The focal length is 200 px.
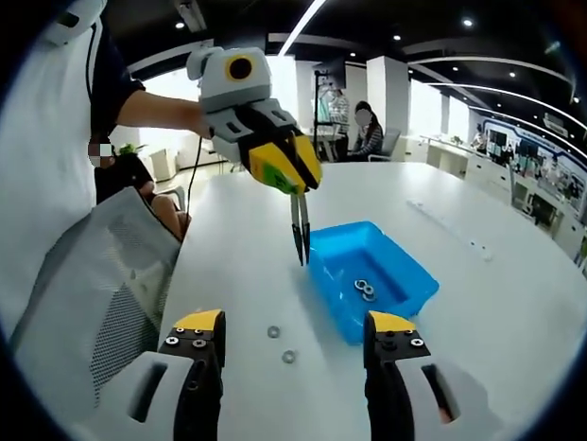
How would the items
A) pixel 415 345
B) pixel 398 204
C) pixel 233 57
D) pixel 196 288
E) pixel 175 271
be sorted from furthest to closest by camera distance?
pixel 398 204
pixel 175 271
pixel 196 288
pixel 233 57
pixel 415 345

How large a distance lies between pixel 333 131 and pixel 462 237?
7.040ft

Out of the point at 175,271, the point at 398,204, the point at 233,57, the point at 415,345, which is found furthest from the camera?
the point at 398,204

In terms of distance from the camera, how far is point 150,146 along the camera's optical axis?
3.307 meters

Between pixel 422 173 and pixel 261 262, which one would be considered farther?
pixel 422 173

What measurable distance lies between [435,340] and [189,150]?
468.9cm

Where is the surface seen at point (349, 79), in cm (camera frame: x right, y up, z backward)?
(124.9, 319.6, -359.1)

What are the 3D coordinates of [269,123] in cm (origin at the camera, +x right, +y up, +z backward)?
(-2.3, 9.2, -17.3)

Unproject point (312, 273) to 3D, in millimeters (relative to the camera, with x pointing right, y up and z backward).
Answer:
(27, -76, -277)

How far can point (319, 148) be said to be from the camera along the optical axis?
94.02 inches

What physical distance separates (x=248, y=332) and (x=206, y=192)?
521 millimetres

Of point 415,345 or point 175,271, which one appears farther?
point 175,271

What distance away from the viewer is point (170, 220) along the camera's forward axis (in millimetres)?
739

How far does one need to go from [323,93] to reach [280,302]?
208.4 cm

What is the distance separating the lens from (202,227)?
1.354 feet

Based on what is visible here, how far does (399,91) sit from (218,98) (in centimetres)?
463.4

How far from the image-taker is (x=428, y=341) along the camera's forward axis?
0.163 meters

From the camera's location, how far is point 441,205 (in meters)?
0.479

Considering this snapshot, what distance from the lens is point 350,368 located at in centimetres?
15.5

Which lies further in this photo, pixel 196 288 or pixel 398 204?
pixel 398 204

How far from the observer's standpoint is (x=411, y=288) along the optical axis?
0.218 metres

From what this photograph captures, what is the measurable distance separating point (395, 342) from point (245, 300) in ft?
0.698

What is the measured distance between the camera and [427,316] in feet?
0.635
